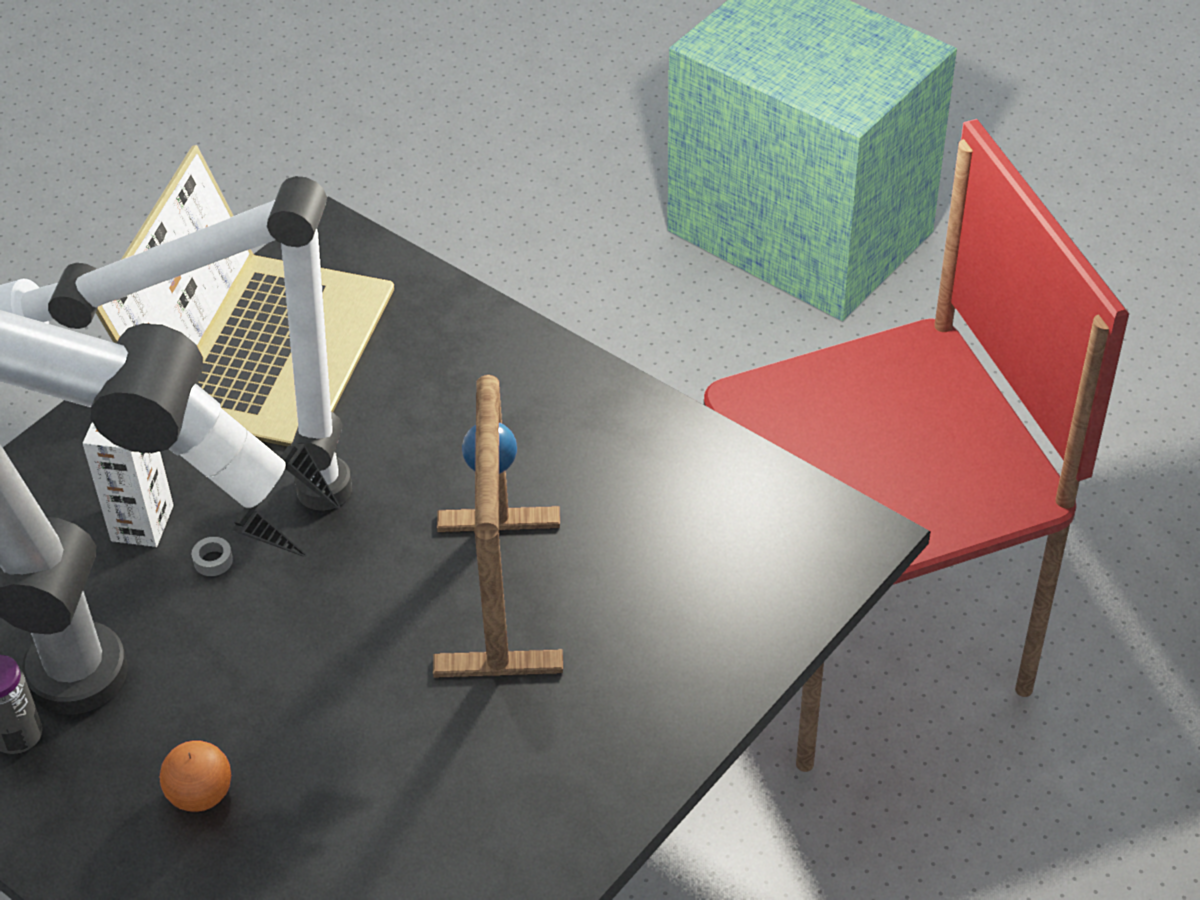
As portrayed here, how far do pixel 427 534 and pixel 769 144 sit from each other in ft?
4.23

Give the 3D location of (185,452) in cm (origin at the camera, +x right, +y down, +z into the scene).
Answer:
(-44.0, 0.3, 230.8)

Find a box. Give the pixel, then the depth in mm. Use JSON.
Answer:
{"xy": [129, 490], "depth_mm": 2755}

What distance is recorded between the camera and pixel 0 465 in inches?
94.51

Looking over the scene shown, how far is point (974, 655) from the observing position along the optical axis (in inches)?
137.25

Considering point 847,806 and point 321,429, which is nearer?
point 321,429

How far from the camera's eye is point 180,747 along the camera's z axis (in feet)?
8.34

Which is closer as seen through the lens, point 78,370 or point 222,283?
point 78,370

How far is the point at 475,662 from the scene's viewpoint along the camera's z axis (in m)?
2.69

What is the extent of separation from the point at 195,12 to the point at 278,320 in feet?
5.84

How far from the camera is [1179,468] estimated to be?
12.282ft

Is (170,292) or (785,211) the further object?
(785,211)

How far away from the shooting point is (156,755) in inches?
103.07

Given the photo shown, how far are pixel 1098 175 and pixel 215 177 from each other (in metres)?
1.74

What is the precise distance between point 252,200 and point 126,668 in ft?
5.69

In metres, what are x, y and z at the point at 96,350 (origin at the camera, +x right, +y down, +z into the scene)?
(-0.524, -0.104, 2.263)

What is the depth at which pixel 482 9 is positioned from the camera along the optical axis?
464.4 centimetres

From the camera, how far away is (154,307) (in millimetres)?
2959
